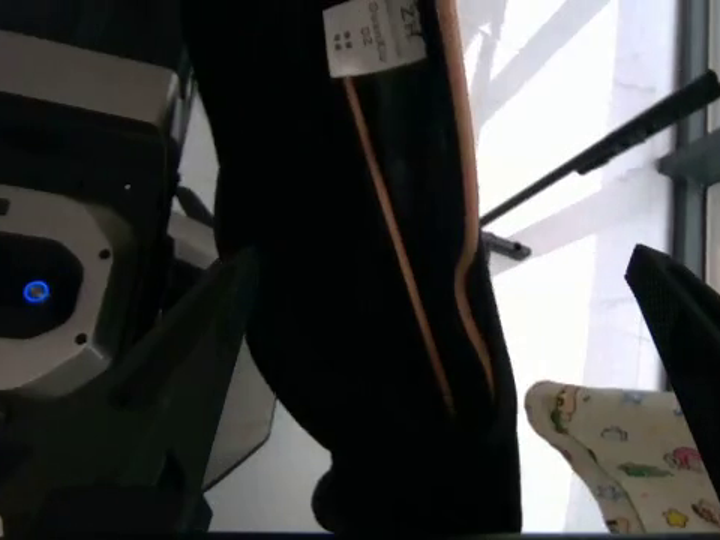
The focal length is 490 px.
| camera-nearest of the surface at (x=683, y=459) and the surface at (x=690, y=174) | surface at (x=683, y=459) |
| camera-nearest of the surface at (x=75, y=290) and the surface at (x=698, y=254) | surface at (x=75, y=290) |
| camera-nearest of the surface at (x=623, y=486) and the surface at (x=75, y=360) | surface at (x=75, y=360) |
